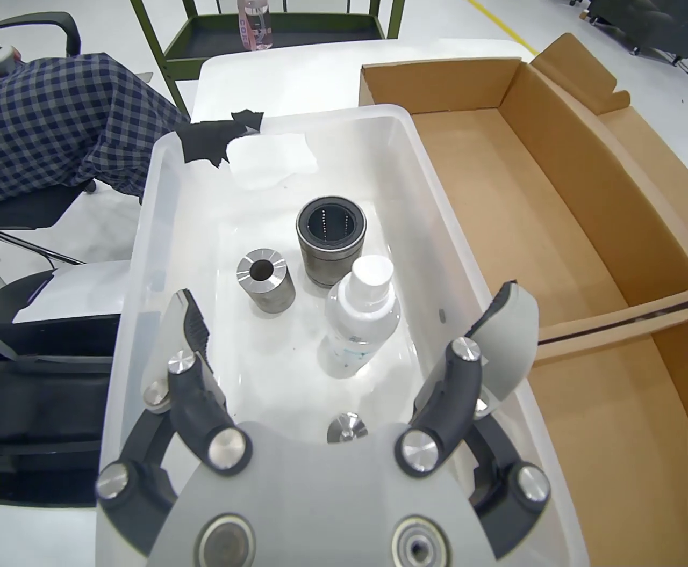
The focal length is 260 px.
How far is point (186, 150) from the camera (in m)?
0.190
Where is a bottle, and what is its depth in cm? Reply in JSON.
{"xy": [254, 12], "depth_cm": 70.7}
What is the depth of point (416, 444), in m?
0.056
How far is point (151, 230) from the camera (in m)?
0.160
